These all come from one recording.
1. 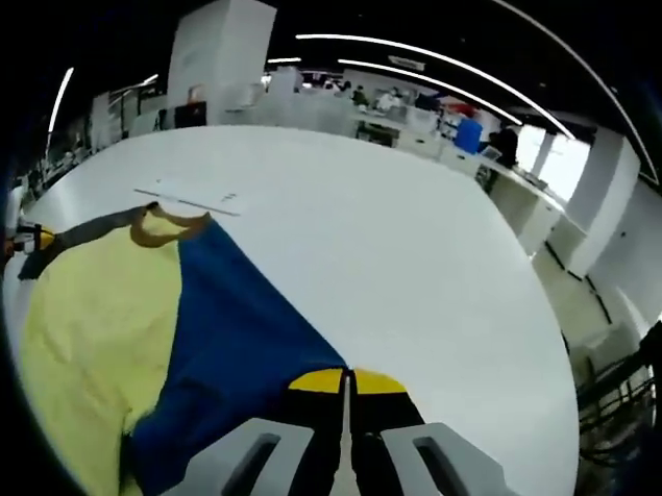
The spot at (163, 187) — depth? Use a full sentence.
In camera coordinates, the spot at (163, 187) has a depth of 0.290 metres.
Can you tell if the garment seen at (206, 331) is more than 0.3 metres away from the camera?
nope
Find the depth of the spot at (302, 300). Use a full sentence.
In this image, the depth of the spot at (302, 300) is roughly 0.165 metres.
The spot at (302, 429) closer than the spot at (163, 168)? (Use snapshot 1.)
yep
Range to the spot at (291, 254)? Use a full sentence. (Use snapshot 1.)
Relative to the camera, the spot at (291, 254) sits at a depth of 0.202 metres.
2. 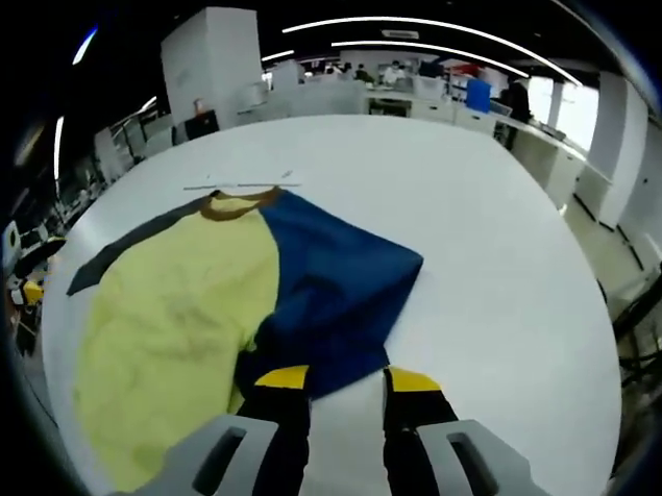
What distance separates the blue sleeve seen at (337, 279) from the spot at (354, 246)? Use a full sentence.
The straight-line distance between the blue sleeve seen at (337, 279) and the spot at (354, 246) is 0.050 metres.
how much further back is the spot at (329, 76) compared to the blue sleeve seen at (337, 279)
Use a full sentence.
The camera's distance to the spot at (329, 76) is greater than its distance to the blue sleeve seen at (337, 279) by 1.705 metres.
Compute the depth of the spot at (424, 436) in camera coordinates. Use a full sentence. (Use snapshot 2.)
In camera coordinates, the spot at (424, 436) has a depth of 0.044 metres.
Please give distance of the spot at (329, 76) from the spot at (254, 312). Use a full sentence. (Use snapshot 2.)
The distance from the spot at (329, 76) to the spot at (254, 312) is 2.556 metres.
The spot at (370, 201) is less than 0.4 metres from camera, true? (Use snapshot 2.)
yep
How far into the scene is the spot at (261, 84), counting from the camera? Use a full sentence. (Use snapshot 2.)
The spot at (261, 84) has a depth from the camera of 1.937 metres.
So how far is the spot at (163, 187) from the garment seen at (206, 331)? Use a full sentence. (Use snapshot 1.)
The direct distance between the spot at (163, 187) and the garment seen at (206, 331) works out to 0.310 metres.
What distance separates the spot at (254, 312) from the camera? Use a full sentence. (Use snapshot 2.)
Relative to the camera, the spot at (254, 312) sits at a depth of 0.149 metres.
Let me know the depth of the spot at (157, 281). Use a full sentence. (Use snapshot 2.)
The estimated depth of the spot at (157, 281) from the camera is 0.181 metres.
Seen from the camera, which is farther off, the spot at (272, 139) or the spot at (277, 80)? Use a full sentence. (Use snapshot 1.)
Of the spot at (272, 139) and the spot at (277, 80), the one with the larger depth is the spot at (277, 80).
